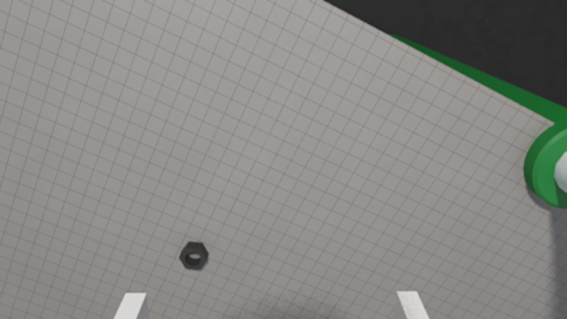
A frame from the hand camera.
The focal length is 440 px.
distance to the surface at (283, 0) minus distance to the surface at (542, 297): -12.1 cm
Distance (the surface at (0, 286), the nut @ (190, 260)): 21.8 cm
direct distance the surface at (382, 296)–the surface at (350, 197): 13.3 cm
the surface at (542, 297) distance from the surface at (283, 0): 43.5 cm
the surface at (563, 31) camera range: 113.4 cm
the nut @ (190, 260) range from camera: 47.4 cm
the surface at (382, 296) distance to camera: 50.2 cm
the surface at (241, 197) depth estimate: 45.3 cm
